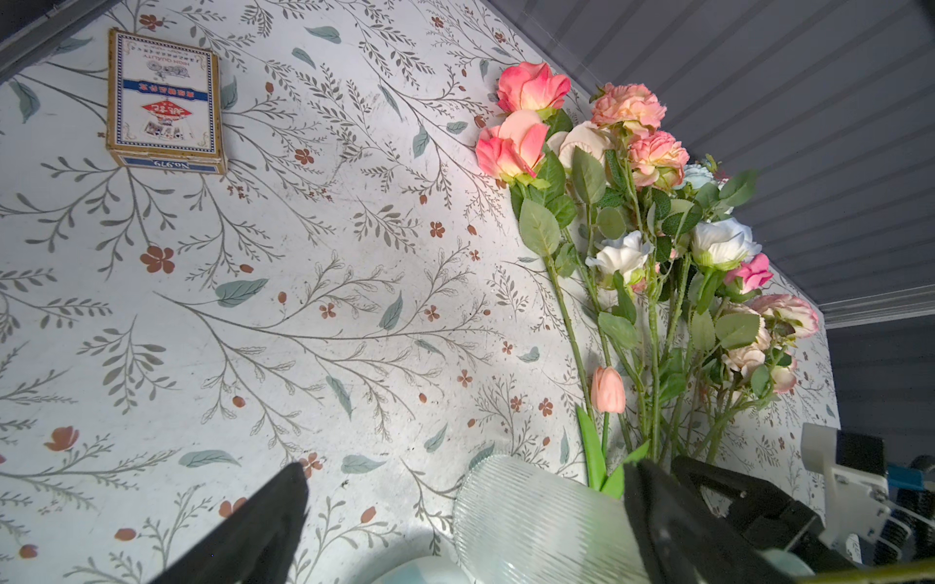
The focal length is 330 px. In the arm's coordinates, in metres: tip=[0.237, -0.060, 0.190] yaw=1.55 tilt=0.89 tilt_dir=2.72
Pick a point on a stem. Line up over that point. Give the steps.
Stem: pixel (550, 262)
Going straight down, the gripper lands at: (358, 441)
Offset right in the picture: about 0.181 m
Offset up in the picture: about 0.162 m
Picture right, in the arm's axes = (cos(yaw), sin(yaw)) = (cos(1.55), sin(1.55)) = (0.021, 1.000)
Picture up, in the arm's axes = (-sin(yaw), cos(yaw)) = (-1.000, 0.021)
Move = offset right * picture right + offset up * picture up = 0.181 * (0.021, 1.000) + 0.162 * (-1.000, 0.021) = (-0.158, 0.184) m
Target = tip + move = (0.237, -0.060) + (-0.158, 0.184) = (0.079, 0.124) m
Distance to move = sqrt((-0.158)^2 + 0.184^2) = 0.243 m
Lined up to begin with (within 0.02 m)? 0.243 >= 0.02, so no
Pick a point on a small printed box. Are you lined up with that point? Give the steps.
Small printed box: pixel (163, 110)
Going straight down, the gripper lands at: (358, 441)
Offset right in the picture: about -0.154 m
Offset up in the picture: about 0.203 m
Picture right, in the arm's axes = (cos(yaw), sin(yaw)) = (cos(1.55), sin(1.55)) = (0.021, 1.000)
Picture up, in the arm's axes = (-sin(yaw), cos(yaw)) = (-1.000, 0.021)
Move = offset right * picture right + offset up * picture up = -0.154 * (0.021, 1.000) + 0.203 * (-1.000, 0.021) = (-0.206, -0.150) m
Target = tip + move = (0.237, -0.060) + (-0.206, -0.150) = (0.031, -0.210) m
Distance to move = sqrt((-0.206)^2 + (-0.150)^2) = 0.255 m
Lined up (within 0.02 m)? 0.255 >= 0.02, so no
